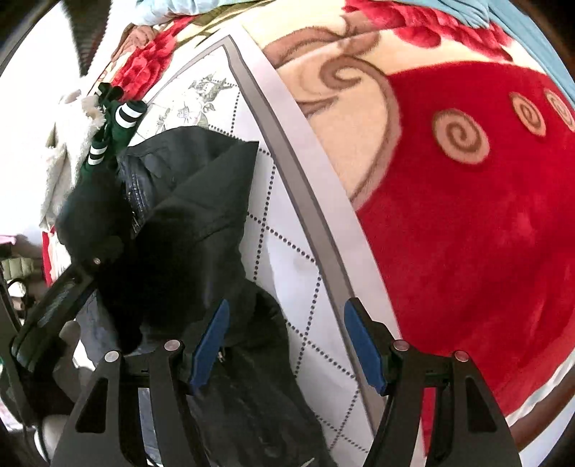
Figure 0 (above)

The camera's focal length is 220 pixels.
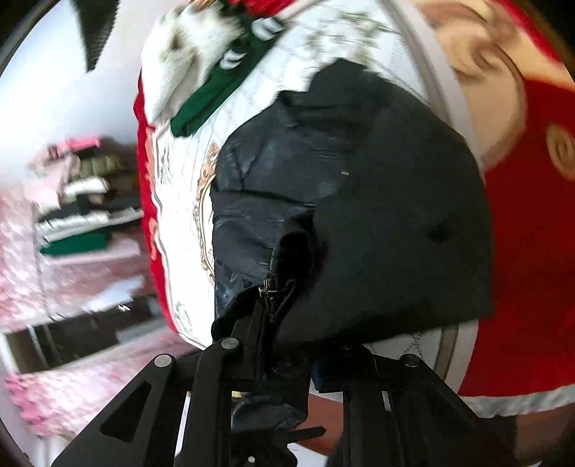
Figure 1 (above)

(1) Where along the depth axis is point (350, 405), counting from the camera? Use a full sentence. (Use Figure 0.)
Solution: From the lens, point (350, 405) is about 145 millimetres away.
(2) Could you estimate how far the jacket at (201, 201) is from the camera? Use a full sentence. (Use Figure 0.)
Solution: The jacket at (201, 201) is at a depth of 168 millimetres.
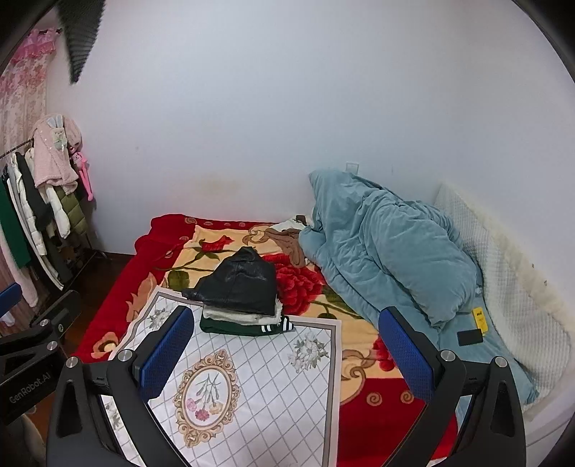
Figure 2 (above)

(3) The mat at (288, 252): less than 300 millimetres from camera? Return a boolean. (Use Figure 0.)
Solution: true
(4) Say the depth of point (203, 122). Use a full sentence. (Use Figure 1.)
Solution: The distance between the lens and point (203, 122) is 434 millimetres.
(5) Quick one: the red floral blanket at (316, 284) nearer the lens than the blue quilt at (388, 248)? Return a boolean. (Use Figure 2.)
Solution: false
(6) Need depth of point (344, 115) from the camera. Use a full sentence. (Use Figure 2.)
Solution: Point (344, 115) is at a depth of 1160 millimetres.
